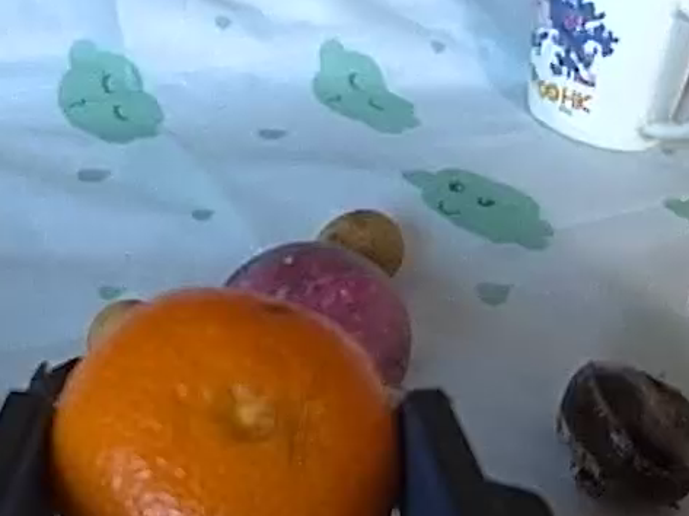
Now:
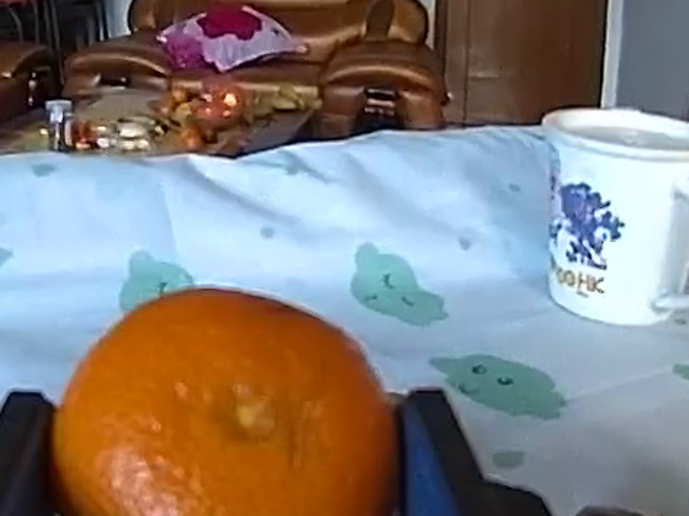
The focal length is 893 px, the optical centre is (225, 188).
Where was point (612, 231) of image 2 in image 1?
[604, 45]
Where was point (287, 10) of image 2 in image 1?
out of view
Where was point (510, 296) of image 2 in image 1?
[486, 108]
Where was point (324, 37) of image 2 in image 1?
out of view
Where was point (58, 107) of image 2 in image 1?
out of view
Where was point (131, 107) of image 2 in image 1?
out of view
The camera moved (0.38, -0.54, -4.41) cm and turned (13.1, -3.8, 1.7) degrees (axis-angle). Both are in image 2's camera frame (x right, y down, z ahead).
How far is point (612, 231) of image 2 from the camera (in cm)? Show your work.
In image 1: (604, 45)
Lens distortion: too large to triangulate
Estimated depth: about 40.9 cm
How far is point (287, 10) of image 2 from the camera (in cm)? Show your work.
In image 1: out of view, so can't triangulate
Estimated depth: about 386.9 cm
